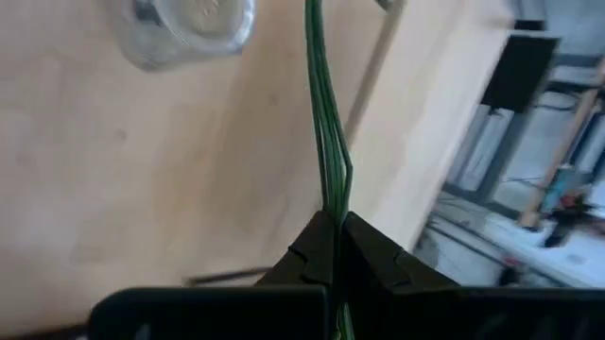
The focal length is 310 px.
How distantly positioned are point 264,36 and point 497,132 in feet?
8.404

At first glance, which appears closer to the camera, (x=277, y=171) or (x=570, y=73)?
(x=277, y=171)

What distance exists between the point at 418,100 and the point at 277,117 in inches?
6.39

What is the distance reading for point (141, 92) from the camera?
0.257 metres

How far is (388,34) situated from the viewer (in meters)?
0.211

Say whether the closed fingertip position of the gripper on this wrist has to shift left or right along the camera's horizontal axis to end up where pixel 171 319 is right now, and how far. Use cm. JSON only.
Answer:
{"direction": "left", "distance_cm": 2.6}

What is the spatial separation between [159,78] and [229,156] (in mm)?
109

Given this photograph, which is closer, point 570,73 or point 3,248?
point 3,248

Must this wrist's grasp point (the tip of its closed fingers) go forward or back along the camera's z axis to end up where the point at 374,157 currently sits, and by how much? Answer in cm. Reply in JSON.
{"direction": "forward", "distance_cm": 15.0}

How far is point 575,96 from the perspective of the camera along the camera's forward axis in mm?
2188

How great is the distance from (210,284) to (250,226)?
0.301ft

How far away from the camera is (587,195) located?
82.51 inches

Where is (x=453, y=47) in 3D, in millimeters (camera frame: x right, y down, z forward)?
(131, -109, 268)

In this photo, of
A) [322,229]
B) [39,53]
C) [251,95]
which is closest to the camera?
[322,229]

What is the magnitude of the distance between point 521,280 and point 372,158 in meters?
2.578

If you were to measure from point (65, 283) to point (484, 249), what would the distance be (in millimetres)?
2832

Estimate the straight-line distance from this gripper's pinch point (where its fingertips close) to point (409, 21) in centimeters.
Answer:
17.6

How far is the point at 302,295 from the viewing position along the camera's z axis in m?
0.035

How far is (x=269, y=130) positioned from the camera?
36.3 cm

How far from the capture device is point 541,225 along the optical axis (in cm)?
220.5

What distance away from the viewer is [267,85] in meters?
0.334

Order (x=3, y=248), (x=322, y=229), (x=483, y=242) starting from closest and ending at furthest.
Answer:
(x=322, y=229), (x=3, y=248), (x=483, y=242)

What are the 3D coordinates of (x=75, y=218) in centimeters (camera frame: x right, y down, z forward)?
(-19.9, 4.1, 26.3)

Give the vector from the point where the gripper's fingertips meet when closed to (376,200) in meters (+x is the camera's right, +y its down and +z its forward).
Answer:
(0.058, 0.009, 0.184)

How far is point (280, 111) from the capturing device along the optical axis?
0.361 meters

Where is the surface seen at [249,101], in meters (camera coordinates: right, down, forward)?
(-0.059, -0.075, 0.329)

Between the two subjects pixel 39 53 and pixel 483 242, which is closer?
pixel 39 53
